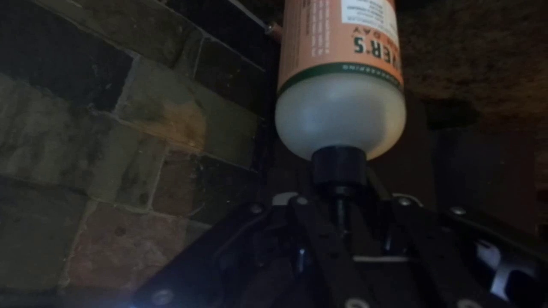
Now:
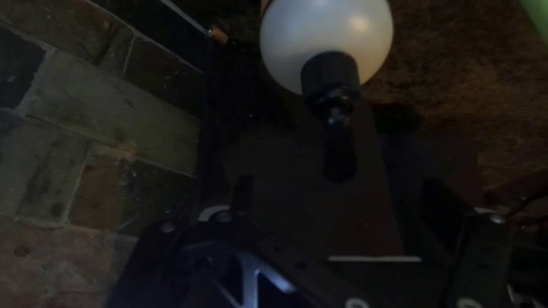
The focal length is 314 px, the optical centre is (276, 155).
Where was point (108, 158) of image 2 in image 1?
[181, 154]
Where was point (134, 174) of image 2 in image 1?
[201, 168]
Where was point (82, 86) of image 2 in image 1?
[161, 89]
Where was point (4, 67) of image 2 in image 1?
[103, 76]
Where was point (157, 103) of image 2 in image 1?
[221, 101]
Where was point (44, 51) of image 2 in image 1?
[132, 59]
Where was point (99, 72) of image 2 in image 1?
[174, 75]
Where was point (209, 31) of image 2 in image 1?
[269, 27]
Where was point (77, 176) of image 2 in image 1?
[158, 170]
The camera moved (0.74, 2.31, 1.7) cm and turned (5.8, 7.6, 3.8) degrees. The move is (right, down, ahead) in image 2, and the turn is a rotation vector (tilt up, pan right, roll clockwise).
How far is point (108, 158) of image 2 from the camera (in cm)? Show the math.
Same point in image 1: (181, 154)
Lens distortion: small
Corrected for the turn = (181, 154) rotated by (-5.8, -7.6, -3.8) degrees = (134, 195)
Shift in y = 195 - 158 = 37 px
Pixels from centre = 195 - 155 = 40 px
Depth = (focal length * move down - pixels from centre * move ahead) / shift = (314 * 2.31 - 40 * 1.7) / 37 = (725.34 - 68) / 37 = 657.34 / 37 = 17.8 cm
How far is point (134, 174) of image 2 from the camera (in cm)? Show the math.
Same point in image 1: (201, 168)
Lens distortion: small
Corrected for the turn = (201, 168) rotated by (-5.8, -7.6, -3.8) degrees = (156, 208)
Shift in y = 208 - 174 = 34 px
Pixels from centre = 208 - 155 = 53 px
Depth = (focal length * move down - pixels from centre * move ahead) / shift = (314 * 2.31 - 53 * 1.7) / 34 = (725.34 - 90.1) / 34 = 635.24 / 34 = 18.7 cm
